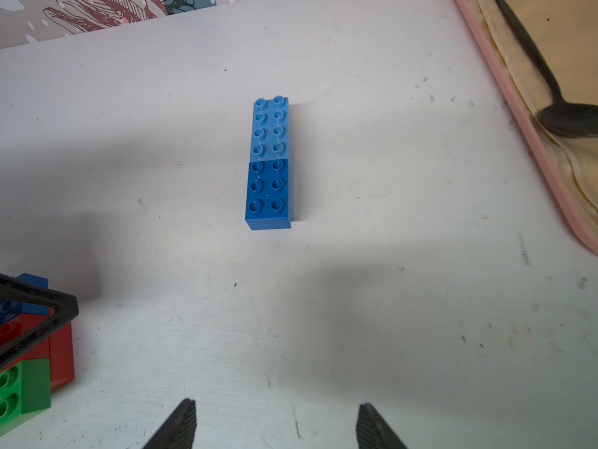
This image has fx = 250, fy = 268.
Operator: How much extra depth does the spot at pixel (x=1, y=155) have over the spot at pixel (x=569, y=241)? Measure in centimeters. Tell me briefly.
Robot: Approximately 7.4 centimetres.
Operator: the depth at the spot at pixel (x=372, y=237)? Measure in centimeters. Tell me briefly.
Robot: About 18.8 centimetres.
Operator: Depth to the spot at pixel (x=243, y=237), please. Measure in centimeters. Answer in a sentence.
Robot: I'd say 19.7 centimetres.
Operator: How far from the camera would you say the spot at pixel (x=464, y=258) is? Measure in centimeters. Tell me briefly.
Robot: Close to 17.9 centimetres.
